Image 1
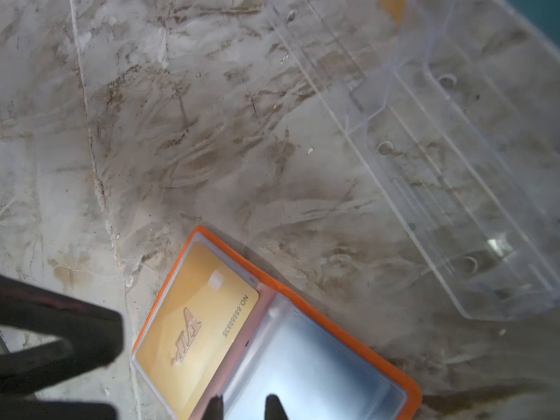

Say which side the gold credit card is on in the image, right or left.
Left
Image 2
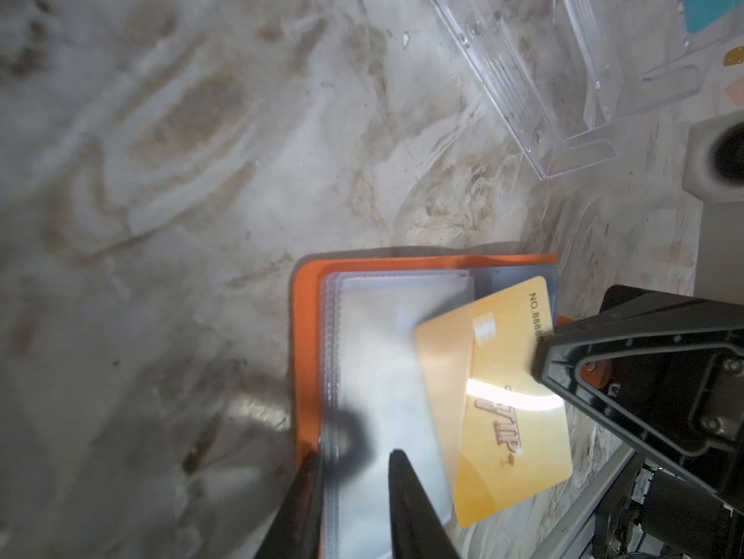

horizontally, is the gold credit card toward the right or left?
Right
